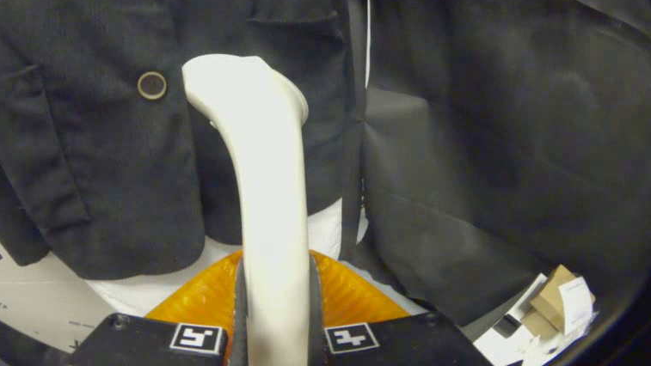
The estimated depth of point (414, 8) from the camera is 0.58 metres.
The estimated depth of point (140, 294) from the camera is 0.24 metres.
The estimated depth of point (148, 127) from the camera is 0.17 metres.
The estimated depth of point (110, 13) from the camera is 0.11 metres.
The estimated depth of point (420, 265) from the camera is 1.01 metres.
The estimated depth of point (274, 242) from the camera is 0.12 metres.
